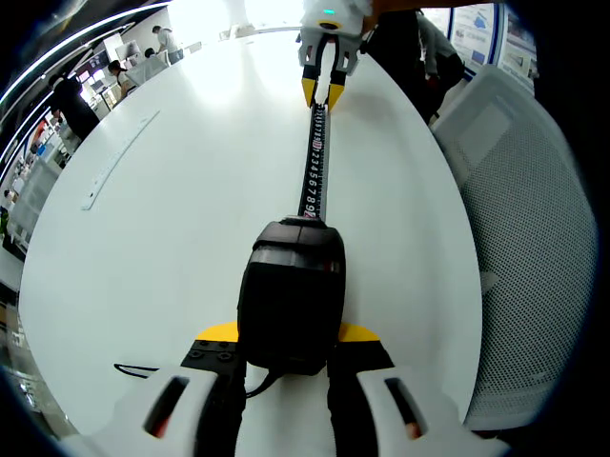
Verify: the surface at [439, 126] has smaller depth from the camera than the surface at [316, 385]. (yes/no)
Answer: no
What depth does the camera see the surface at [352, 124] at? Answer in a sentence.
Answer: The surface at [352, 124] appears at a camera distance of 25.2 centimetres.
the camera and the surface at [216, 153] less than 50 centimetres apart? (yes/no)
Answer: yes
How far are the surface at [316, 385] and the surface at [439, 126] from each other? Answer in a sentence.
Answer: The distance of the surface at [316, 385] from the surface at [439, 126] is about 38.8 centimetres.
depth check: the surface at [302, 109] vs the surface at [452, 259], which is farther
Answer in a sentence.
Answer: Between the surface at [302, 109] and the surface at [452, 259], the more distant from the lens is the surface at [302, 109].
